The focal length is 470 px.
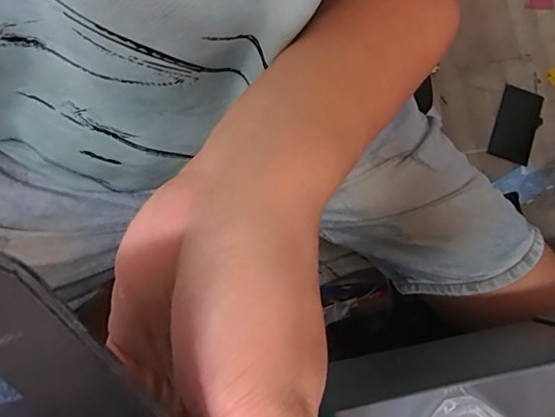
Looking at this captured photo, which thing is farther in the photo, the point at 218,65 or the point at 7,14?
the point at 218,65

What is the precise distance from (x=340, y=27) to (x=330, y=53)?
0.086 feet

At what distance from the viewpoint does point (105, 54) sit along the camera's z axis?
0.251m

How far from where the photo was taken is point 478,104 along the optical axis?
0.985 meters

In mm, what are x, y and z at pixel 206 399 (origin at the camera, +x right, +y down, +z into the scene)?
(-18, 52, 137)

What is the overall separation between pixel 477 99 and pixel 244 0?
35.32 inches

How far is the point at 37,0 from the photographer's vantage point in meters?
0.221

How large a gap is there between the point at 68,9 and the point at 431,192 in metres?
0.347

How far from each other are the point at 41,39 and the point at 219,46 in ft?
0.296

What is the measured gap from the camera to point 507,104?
0.966m

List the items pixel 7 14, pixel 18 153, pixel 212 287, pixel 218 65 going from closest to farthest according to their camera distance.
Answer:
pixel 212 287, pixel 7 14, pixel 218 65, pixel 18 153

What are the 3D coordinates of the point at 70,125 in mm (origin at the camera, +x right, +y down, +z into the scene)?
(-139, -58, 335)

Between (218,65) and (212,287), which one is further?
(218,65)

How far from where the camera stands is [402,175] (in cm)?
45.3

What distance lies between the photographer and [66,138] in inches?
14.01

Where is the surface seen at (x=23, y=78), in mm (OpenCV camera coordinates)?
(-148, -78, 291)

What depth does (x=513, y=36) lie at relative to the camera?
995mm

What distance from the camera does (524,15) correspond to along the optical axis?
984 mm

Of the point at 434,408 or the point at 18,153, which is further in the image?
the point at 18,153

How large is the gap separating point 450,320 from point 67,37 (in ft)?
1.594

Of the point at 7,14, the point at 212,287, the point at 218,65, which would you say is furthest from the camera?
the point at 218,65

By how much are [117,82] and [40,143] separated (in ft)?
0.468

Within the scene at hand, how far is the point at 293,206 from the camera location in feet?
0.540
